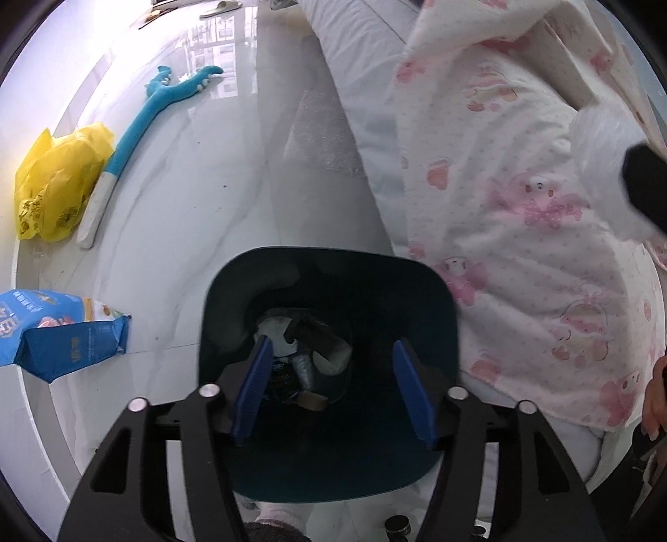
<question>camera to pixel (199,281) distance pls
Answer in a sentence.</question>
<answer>Its depth is about 0.443 meters.</answer>
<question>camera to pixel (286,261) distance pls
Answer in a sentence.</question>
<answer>Its depth is about 0.209 meters.</answer>
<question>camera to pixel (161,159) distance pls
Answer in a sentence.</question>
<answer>Its depth is about 0.470 meters.</answer>
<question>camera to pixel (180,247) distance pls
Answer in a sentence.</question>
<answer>Its depth is about 0.445 meters.</answer>
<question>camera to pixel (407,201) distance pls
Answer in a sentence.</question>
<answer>Its depth is about 0.259 meters.</answer>
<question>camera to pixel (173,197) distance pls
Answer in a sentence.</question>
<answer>Its depth is about 0.461 meters.</answer>
